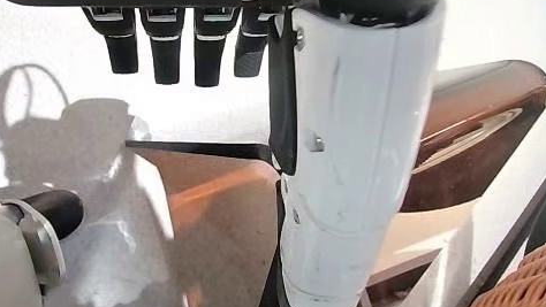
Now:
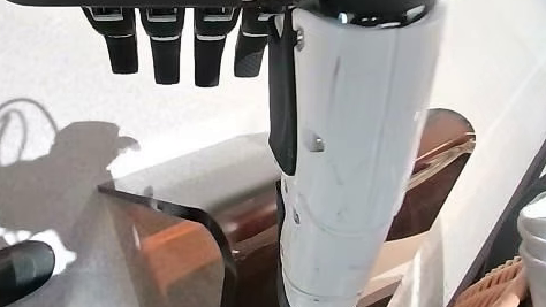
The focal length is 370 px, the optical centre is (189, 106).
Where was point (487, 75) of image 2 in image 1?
[531, 50]
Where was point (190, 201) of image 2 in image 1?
[241, 140]
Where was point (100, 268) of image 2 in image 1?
[127, 221]
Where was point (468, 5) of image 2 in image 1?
out of view
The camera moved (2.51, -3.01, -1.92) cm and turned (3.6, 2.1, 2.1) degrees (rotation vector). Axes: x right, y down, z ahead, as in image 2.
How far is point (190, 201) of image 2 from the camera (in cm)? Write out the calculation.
Match in image 1: (241, 140)
Lens distortion: small
With the camera's turn undone = (241, 140) rotated by (-3.6, -2.1, -2.1) degrees = (229, 162)
Disparity in x = 229 − 190 = 39 px
Pixels from centre = 229 − 189 = 40 px
Depth = (focal length × move right − pixels from centre × move ahead) ÷ disparity = (370 × 2.51 − 40 × (-1.92)) ÷ 39 = (928.7 − (-76.8)) ÷ 39 = 1005.5 ÷ 39 = 25.8 cm
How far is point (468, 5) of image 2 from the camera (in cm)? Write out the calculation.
Match in image 1: out of view, so can't triangulate
Estimated depth ≈ 103.4 cm
